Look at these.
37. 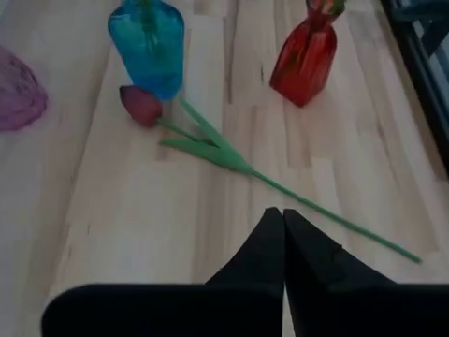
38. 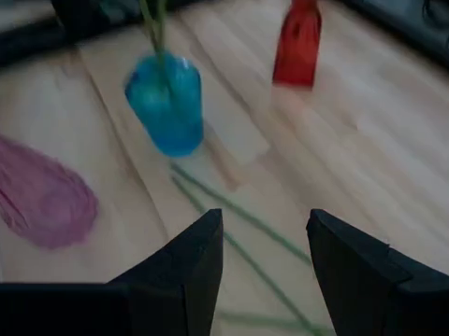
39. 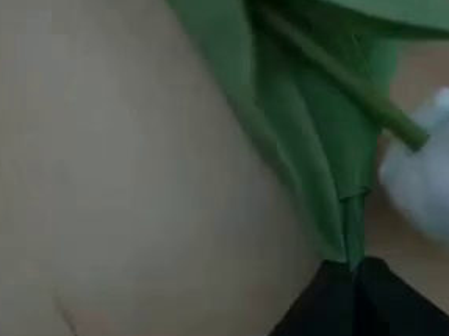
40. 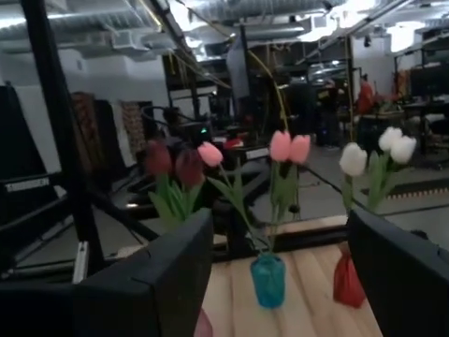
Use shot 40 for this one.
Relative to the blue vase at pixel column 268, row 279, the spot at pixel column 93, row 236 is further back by 217 mm.
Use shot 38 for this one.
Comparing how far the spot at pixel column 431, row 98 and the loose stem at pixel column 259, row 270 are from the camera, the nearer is the loose stem at pixel column 259, row 270.
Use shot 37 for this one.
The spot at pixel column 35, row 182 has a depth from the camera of 294 mm.
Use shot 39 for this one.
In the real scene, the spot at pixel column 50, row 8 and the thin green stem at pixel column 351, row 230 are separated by 86 mm, point to point.
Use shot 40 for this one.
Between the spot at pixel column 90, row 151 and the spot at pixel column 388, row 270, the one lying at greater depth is the spot at pixel column 90, row 151.
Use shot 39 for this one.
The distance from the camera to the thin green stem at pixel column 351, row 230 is 110 mm.
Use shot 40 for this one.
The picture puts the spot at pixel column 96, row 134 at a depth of 4686 mm.
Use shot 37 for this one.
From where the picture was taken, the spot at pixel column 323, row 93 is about 362 mm away.
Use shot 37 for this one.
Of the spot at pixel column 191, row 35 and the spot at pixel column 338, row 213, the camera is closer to the spot at pixel column 338, row 213.
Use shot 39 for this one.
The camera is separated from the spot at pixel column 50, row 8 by 127 mm.
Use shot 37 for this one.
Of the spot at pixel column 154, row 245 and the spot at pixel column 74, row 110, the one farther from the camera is the spot at pixel column 74, row 110.
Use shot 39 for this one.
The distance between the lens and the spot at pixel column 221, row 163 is 119 mm.
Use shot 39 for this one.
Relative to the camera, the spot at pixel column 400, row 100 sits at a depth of 119 mm.
